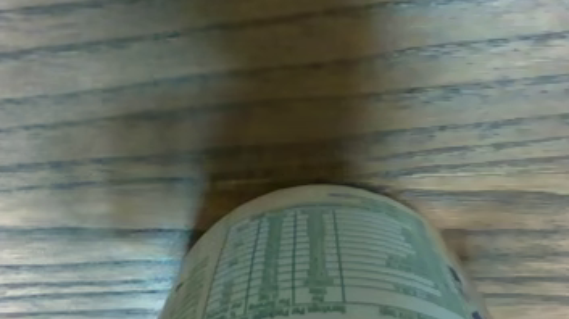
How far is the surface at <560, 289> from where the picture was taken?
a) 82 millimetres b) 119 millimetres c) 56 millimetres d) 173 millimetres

b

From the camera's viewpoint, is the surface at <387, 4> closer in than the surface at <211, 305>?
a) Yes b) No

b

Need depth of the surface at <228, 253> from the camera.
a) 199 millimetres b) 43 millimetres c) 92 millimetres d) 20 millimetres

c

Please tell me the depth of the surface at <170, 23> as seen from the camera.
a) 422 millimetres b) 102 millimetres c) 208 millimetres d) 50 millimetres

b

